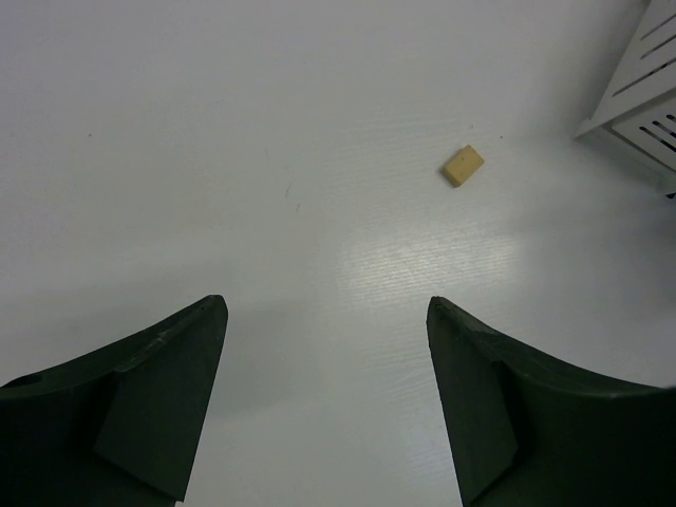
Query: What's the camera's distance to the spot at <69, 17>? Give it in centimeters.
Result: It's about 35.1 centimeters away.
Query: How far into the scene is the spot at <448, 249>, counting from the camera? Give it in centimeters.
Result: 37.2 centimeters or so.
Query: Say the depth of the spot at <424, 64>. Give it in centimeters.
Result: That's 38.1 centimeters.
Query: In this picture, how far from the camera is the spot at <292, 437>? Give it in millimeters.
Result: 346 millimeters, roughly.
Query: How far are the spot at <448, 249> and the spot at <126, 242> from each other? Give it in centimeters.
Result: Approximately 27.8 centimeters.
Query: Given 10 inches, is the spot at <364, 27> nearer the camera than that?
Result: nope
